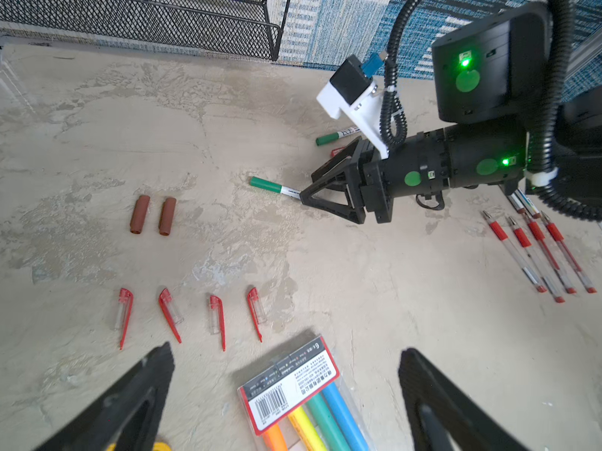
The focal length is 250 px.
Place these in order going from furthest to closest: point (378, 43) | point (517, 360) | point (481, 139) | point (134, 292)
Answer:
point (378, 43), point (517, 360), point (134, 292), point (481, 139)

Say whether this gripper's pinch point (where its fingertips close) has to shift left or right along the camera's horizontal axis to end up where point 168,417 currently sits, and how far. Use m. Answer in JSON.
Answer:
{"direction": "left", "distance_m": 0.109}

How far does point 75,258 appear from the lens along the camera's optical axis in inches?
9.63

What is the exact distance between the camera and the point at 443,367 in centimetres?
31.3

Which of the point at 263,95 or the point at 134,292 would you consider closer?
the point at 134,292

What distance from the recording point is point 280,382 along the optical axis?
239mm

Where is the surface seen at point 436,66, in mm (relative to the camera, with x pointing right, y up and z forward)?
(106, 117, 203)

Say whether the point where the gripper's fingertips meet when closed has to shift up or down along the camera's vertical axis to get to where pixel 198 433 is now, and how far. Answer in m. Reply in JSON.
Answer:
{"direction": "down", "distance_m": 0.122}

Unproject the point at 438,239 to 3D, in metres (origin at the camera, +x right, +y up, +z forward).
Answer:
(0.204, -0.019, 0.395)

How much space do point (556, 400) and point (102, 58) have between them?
2.476 ft

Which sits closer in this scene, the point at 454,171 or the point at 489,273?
the point at 454,171

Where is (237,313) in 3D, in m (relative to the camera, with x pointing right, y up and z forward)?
(-0.069, -0.088, 0.269)

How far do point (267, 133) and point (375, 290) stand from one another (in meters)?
0.263

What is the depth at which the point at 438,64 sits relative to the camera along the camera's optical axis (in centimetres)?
19.9

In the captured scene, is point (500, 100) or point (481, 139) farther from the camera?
point (481, 139)

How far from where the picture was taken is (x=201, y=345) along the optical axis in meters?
0.247

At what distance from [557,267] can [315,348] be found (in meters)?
0.436

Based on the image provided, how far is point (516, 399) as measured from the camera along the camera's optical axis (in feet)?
1.064

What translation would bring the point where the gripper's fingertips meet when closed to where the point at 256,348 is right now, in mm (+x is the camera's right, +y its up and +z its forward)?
(-40, -70, 165)

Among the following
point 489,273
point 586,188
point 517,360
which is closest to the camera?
point 586,188

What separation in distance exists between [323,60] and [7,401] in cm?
62.3

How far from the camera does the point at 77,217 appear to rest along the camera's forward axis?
260 millimetres

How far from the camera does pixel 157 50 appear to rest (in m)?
0.395

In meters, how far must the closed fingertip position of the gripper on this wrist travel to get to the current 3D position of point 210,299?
0.190

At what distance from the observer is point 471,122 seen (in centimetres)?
20.9

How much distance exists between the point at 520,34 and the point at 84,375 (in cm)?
40.7

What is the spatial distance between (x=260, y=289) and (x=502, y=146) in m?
0.256
